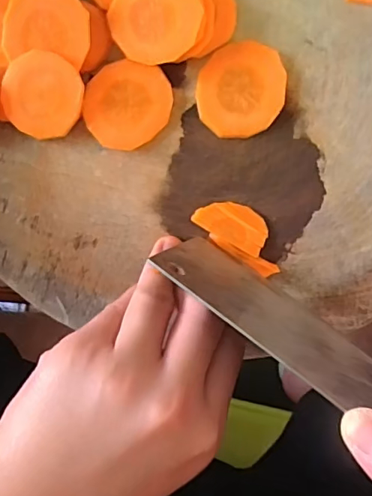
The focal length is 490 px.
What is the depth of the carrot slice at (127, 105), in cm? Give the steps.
Endpoints: (82, 104), (173, 104)
Physical size ≈ 4.9 cm
Apparent size = 173 - 82 = 91 px
Depth = focal length × physical size / apparent size = 490 × 4.9 / 91 = 26.4 cm
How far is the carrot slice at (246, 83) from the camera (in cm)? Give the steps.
Endpoints: (241, 41), (241, 138)
Physical size ≈ 5.2 cm
Apparent size = 138 - 41 = 97 px
Depth = focal length × physical size / apparent size = 490 × 5.2 / 97 = 26.3 cm
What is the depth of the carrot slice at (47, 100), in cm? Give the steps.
Endpoints: (42, 50), (42, 139)
Physical size ≈ 4.8 cm
Apparent size = 139 - 50 = 89 px
Depth = focal length × physical size / apparent size = 490 × 4.8 / 89 = 26.4 cm
